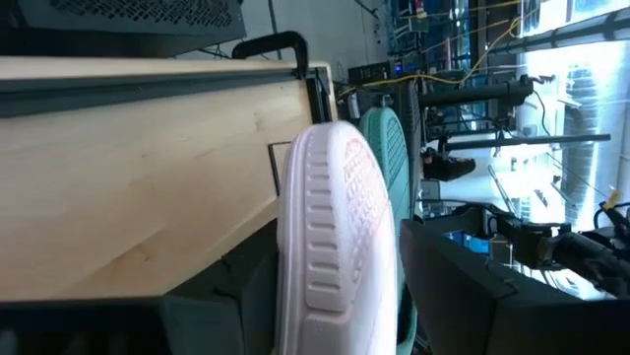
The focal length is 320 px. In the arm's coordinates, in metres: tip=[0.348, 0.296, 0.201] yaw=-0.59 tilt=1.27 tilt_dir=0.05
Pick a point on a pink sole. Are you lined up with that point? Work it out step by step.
Pink sole: pixel (335, 237)
Where the gripper would land if it went straight down: (4, 247)
Gap right in the picture ≈ -0.026 m (measured parallel to the ground, though from here the point appears right of the landing spot)
Gap up in the picture ≈ -0.003 m
Picture right, in the arm's axes = (cos(yaw), sin(yaw)) = (cos(-0.59), sin(-0.59)) = (0.831, -0.556)
Picture up, in the arm's axes = (-sin(yaw), cos(yaw)) = (0.556, 0.831)
Move = gap right * picture right + gap up * picture up = -0.026 * (0.831, -0.556) + (-0.003) * (0.556, 0.831) = (-0.023, 0.012) m
Target = tip + move = (0.348, 0.296) + (-0.023, 0.012) = (0.325, 0.308) m
Distance to move = sqrt((-0.023)^2 + 0.012^2) = 0.026 m
Lined up (within 0.02 m)? 0.026 >= 0.02, so no
